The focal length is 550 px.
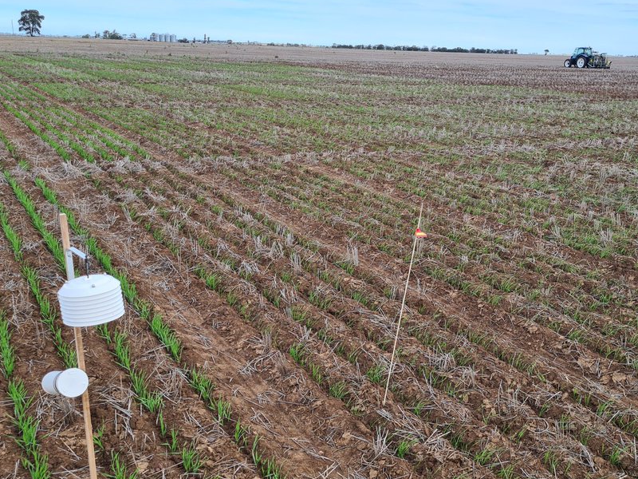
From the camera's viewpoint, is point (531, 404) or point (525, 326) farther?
point (525, 326)

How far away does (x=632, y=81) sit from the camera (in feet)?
155

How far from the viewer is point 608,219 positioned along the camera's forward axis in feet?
31.4

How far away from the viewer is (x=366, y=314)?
6207mm

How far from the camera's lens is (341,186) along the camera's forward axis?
11737 mm

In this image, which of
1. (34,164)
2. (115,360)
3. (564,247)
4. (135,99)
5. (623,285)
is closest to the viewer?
(115,360)

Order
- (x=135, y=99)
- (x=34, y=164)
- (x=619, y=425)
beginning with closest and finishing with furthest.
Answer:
(x=619, y=425), (x=34, y=164), (x=135, y=99)

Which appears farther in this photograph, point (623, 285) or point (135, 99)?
point (135, 99)

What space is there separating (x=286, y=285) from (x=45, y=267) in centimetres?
317

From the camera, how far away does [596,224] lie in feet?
30.3

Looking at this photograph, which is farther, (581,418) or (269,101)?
(269,101)

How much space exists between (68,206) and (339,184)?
5219 millimetres

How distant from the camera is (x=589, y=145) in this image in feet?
55.4

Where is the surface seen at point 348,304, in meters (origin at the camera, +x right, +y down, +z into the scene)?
(0.36, 0.78, 6.48)

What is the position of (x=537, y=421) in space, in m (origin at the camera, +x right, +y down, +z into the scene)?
(1.87, 1.55, 4.48)

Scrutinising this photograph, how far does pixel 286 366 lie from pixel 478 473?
207 centimetres

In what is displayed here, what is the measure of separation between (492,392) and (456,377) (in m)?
0.36

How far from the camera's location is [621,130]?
1989cm

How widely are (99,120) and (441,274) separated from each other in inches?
598

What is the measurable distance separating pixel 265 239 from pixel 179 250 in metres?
1.27

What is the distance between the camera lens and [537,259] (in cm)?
790

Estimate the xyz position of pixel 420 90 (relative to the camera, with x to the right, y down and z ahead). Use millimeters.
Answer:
(6355, -9192, 33907)

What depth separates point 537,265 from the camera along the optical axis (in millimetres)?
7616
